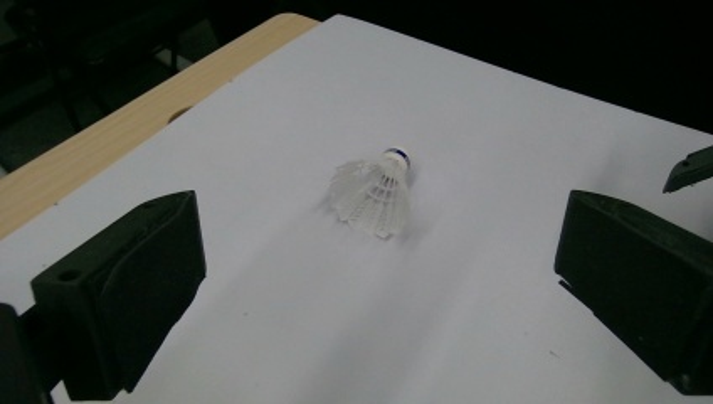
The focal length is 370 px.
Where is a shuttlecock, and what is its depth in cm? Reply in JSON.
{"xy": [375, 191], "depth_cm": 30.7}
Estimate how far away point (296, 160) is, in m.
0.330
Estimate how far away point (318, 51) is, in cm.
43.6
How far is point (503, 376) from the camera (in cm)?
22.1
